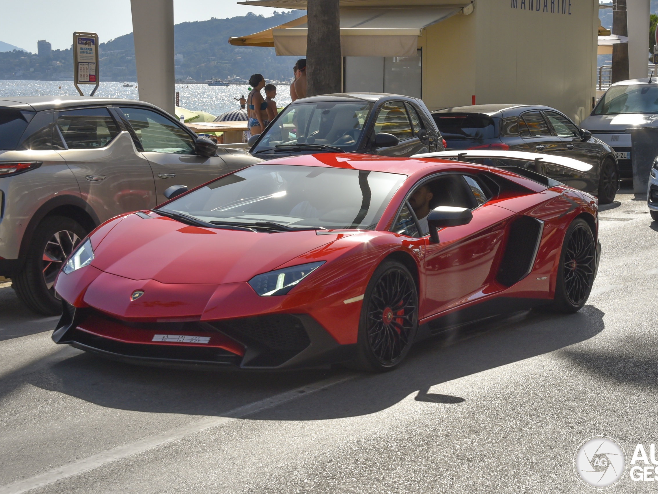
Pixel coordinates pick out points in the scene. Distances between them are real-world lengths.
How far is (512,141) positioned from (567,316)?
6.13 meters

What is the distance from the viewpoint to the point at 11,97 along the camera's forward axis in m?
7.20

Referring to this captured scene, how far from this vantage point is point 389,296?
4793mm

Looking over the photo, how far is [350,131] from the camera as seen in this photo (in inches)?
386

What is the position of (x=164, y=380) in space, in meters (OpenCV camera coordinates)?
(-0.92, 0.74, 4.66)

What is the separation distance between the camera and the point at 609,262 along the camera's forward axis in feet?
28.7

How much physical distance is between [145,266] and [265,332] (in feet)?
2.75

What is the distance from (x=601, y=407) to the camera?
4.38 m

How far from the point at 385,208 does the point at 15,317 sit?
10.9ft

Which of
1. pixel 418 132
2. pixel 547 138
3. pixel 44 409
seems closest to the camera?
pixel 44 409

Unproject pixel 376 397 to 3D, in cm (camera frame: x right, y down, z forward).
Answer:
(26, 80, 446)

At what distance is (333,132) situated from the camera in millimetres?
9875

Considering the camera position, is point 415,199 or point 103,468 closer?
point 103,468

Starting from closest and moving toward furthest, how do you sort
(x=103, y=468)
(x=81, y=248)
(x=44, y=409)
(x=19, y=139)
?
1. (x=103, y=468)
2. (x=44, y=409)
3. (x=81, y=248)
4. (x=19, y=139)

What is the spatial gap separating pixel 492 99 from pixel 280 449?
17.3 metres

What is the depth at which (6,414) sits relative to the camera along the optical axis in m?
4.23

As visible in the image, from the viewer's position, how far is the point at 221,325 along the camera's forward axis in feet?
14.1

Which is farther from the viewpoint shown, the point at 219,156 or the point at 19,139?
the point at 219,156

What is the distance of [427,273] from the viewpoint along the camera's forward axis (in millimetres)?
5111

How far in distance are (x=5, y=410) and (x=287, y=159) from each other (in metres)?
2.65

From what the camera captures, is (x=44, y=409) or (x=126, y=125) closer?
(x=44, y=409)

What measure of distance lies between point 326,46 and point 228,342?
1081 cm

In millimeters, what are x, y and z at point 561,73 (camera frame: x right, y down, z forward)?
(6442, -4794, 23117)
